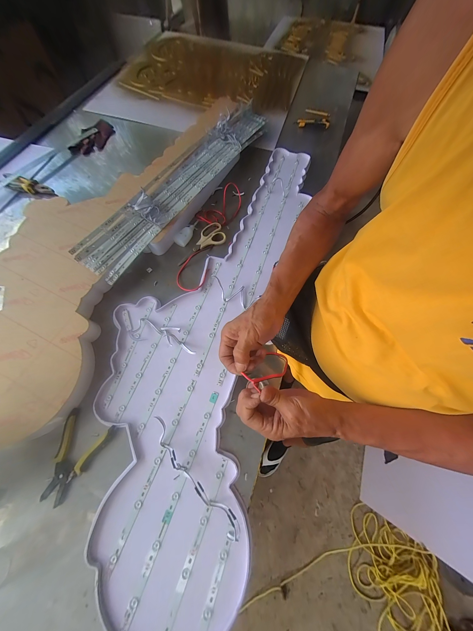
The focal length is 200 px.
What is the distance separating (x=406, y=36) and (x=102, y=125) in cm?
114.7

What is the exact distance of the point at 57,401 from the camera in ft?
1.41

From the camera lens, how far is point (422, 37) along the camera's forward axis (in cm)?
15.7

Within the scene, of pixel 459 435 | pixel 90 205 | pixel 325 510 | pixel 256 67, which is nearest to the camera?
pixel 459 435

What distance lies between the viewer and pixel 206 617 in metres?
0.35

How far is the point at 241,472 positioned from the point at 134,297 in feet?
1.68

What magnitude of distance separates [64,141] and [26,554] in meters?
1.34

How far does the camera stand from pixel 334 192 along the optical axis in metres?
0.32

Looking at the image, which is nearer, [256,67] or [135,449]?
[135,449]

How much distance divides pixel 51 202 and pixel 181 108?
1.00 metres

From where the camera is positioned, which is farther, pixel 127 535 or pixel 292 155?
pixel 292 155

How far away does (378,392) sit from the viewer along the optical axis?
0.29 m

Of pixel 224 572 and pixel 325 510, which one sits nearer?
pixel 224 572

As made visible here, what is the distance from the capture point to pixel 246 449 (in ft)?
1.48

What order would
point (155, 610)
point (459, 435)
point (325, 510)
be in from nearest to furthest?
point (459, 435) → point (155, 610) → point (325, 510)

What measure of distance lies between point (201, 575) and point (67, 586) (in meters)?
0.24

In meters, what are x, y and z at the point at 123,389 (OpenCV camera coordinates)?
(-0.269, 0.176, 0.484)

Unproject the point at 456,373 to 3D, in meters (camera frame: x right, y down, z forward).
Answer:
(0.233, 0.061, 0.216)

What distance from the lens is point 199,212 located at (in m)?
0.70

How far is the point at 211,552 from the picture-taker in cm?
38.0

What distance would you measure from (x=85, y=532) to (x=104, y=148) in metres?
1.25

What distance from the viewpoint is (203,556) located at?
1.237ft

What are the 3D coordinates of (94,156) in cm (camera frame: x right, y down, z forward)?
(-58.7, -66.1, 84.6)
